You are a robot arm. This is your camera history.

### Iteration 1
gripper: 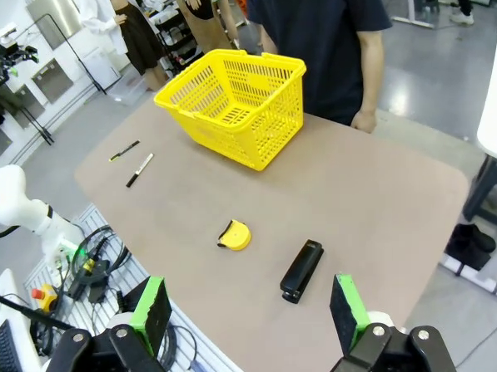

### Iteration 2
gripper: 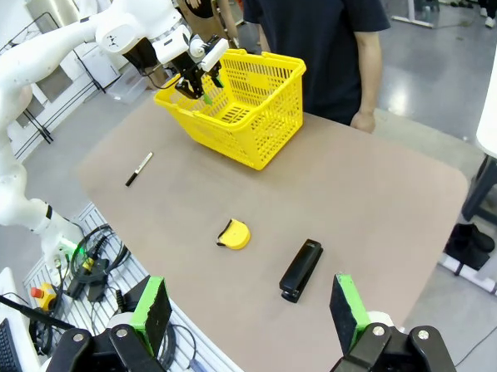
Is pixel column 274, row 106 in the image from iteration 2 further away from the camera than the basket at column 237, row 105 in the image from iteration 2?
no
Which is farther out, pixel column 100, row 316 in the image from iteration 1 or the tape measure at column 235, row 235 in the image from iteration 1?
pixel column 100, row 316 in the image from iteration 1
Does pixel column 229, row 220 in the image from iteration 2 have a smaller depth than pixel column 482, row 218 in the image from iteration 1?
yes
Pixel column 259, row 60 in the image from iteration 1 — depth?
734 millimetres
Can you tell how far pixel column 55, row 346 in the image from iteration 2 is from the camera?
748 millimetres
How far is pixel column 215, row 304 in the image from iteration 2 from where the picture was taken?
567 millimetres
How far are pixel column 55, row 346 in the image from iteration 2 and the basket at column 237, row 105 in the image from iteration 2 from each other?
1008 millimetres
